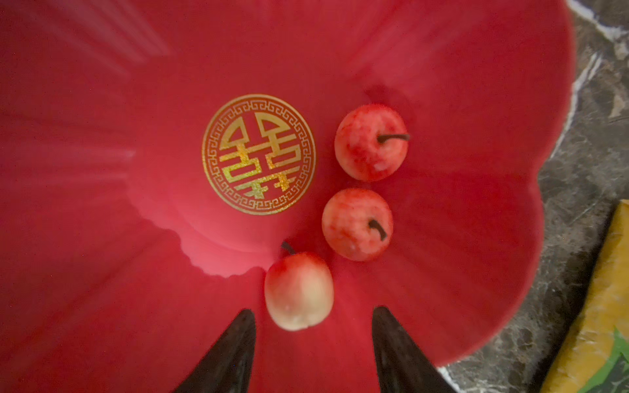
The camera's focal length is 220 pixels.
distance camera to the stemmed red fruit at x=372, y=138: 9.8 centimeters.
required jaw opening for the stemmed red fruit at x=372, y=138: 3.4 centimeters.
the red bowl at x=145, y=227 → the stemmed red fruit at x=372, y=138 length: 11.9 centimeters.
